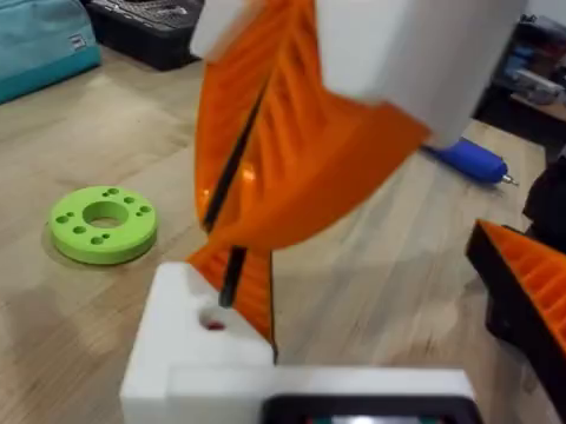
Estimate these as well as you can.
Input: If you measured from the camera, would the spot at pixel (20, 285) or the blue screwdriver @ (468, 158) be closer?
Output: spot at pixel (20, 285)
Input: Tell me the distance from the camera to the spot at pixel (283, 277). (in cm)
Output: 40
Input: Which has more distance from the camera: the spot at pixel (471, 267) or the spot at pixel (222, 30)?
Output: spot at pixel (471, 267)
Input: Is the spot at pixel (229, 138) more than 6 cm from where the picture was taken? Return a boolean.
Output: true
